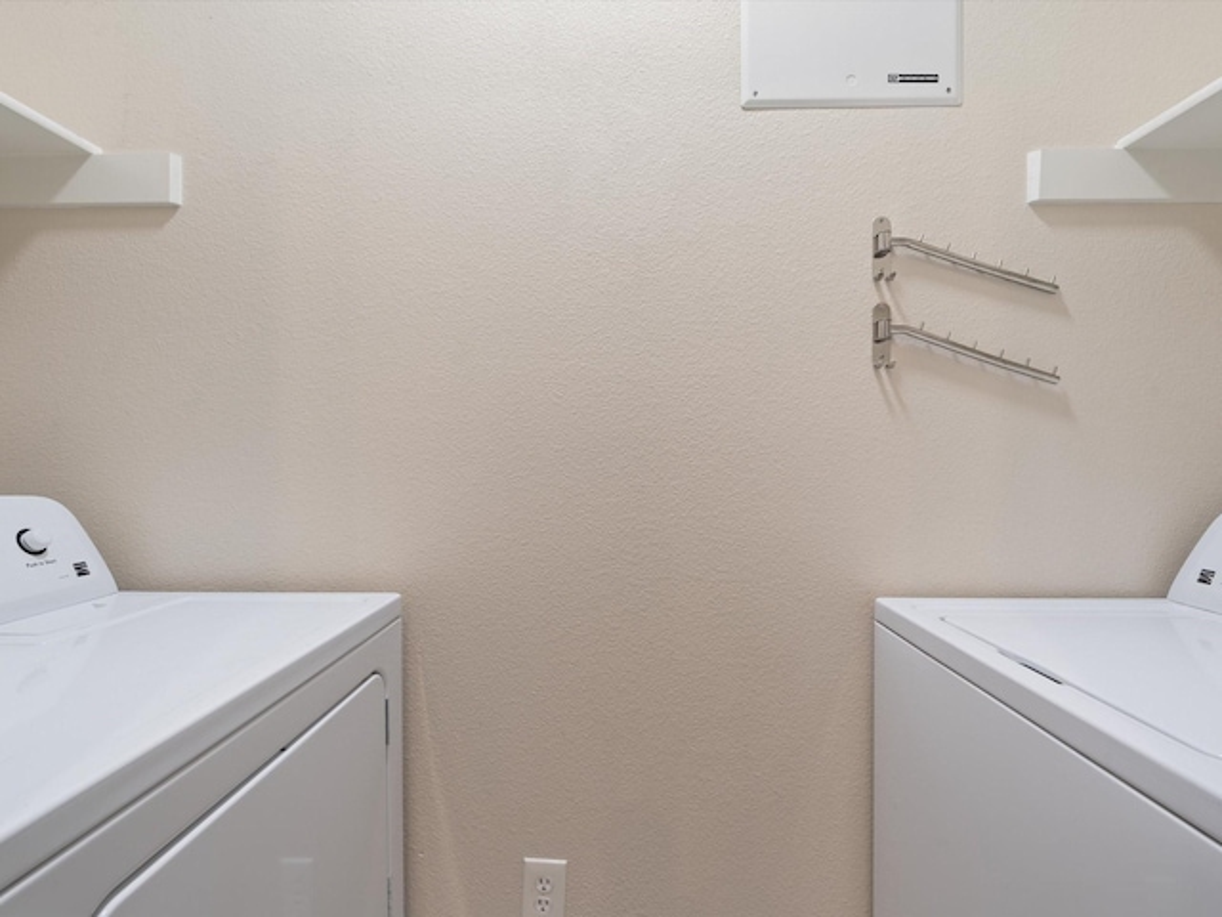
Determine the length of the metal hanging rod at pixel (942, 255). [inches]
11 in end to end.
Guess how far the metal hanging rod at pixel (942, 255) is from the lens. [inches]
Looks like 51 in.
